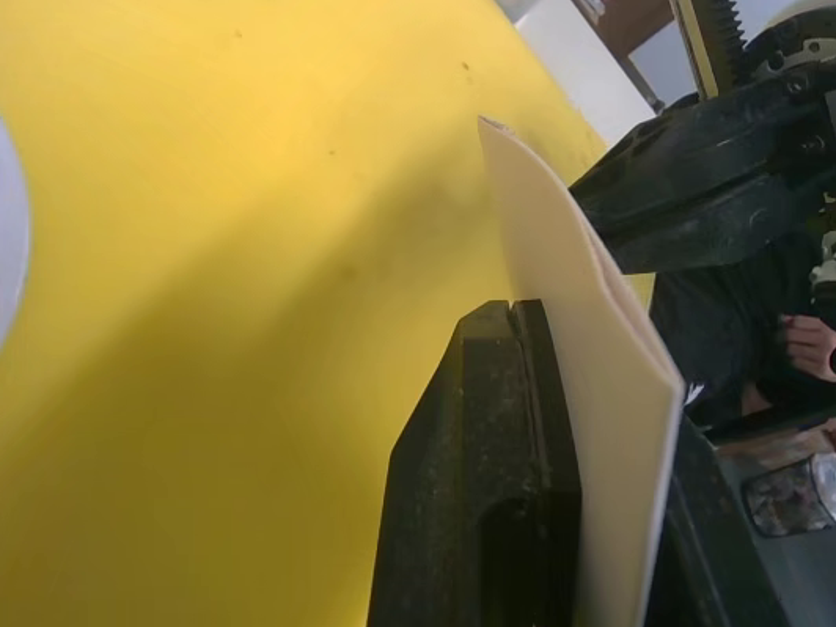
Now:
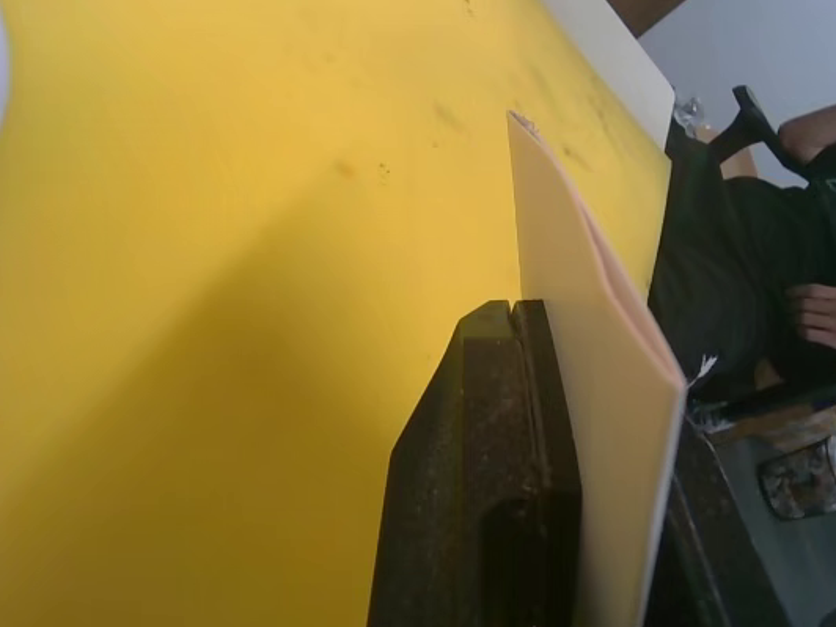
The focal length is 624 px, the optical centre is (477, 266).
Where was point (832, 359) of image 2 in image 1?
[816, 387]
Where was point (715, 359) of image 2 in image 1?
[702, 387]
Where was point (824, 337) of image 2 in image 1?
[808, 366]
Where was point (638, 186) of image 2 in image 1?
hidden
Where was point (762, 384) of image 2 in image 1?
[747, 410]
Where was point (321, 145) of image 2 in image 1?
[323, 247]
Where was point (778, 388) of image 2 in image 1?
[763, 414]
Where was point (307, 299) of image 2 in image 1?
[310, 416]
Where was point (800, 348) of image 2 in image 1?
[785, 375]
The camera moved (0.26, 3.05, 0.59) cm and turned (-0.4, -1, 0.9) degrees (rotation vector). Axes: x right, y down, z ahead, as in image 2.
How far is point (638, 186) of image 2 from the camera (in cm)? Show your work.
Match in image 1: hidden, so can't triangulate
Estimated depth ≈ 37.9 cm
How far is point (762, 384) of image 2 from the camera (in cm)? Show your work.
Match in image 1: (747, 410)
Lens distortion: small
Corrected for the turn = (747, 410) rotated by (0.4, 1, -0.9) degrees = (762, 402)
Shift in y = 402 − 384 = 18 px
Pixels from centre = 402 − 266 = 136 px
Depth = (focal length × move down − pixels from centre × move ahead) ÷ shift = (624 × 3.05 − 136 × 0.59) ÷ 18 = (1903.2 − 80.24) ÷ 18 = 1822.96 ÷ 18 = 101.3 cm
